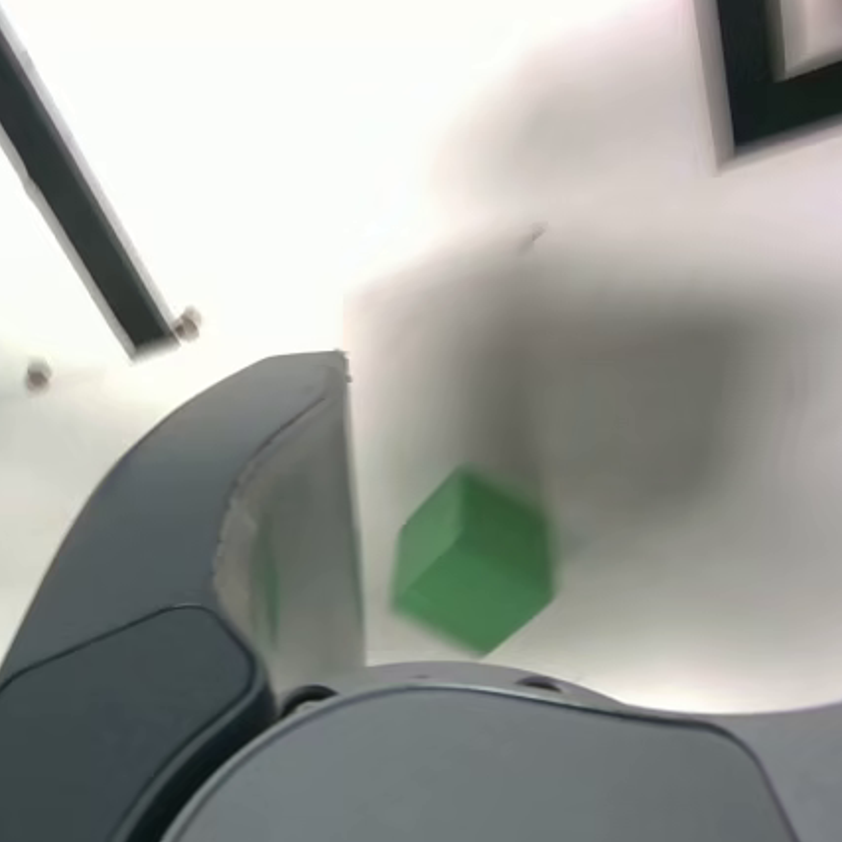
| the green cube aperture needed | 56mm |
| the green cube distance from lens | 240mm |
